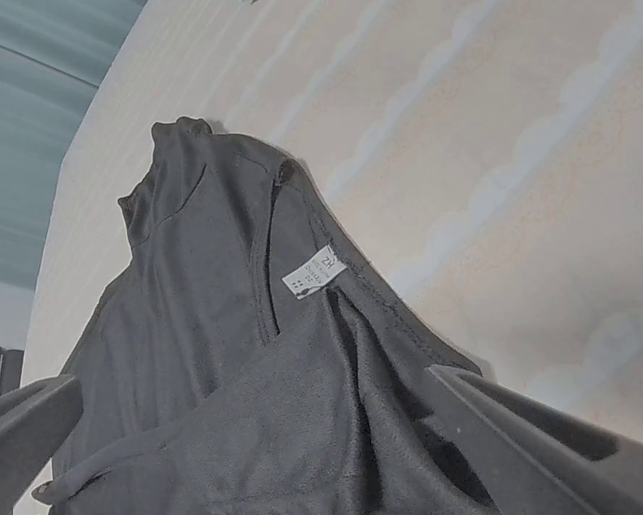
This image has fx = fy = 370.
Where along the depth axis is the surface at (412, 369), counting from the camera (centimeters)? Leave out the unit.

16.1

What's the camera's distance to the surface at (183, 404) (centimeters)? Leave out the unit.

26.4

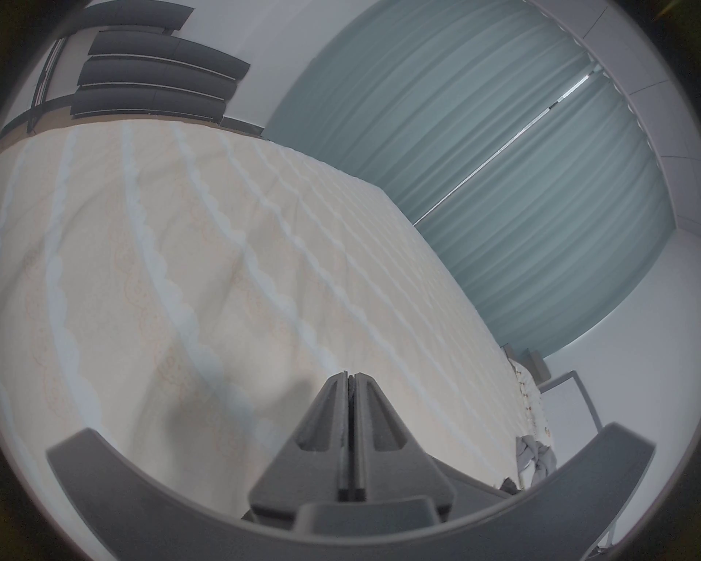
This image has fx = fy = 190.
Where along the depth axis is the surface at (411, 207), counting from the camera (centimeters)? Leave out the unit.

123.5

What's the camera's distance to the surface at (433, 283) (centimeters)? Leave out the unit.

55.3

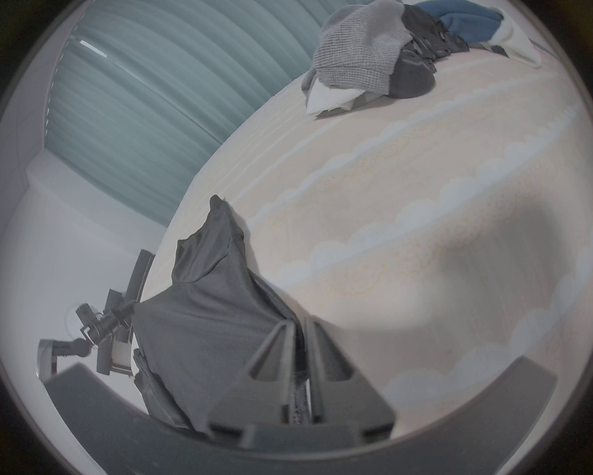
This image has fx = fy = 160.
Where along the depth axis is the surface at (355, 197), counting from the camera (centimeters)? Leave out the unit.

10.3

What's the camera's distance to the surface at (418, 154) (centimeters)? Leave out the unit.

8.5

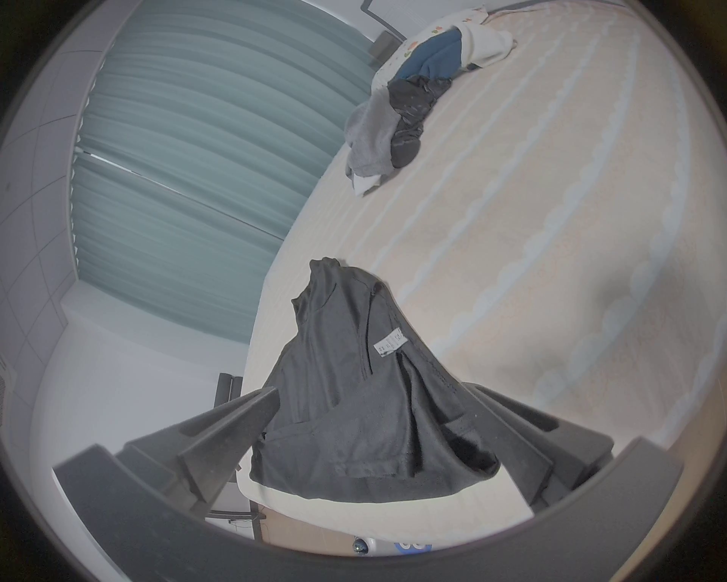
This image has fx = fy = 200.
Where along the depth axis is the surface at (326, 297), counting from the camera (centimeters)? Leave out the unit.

36.3

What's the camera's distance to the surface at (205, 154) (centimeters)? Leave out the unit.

97.9

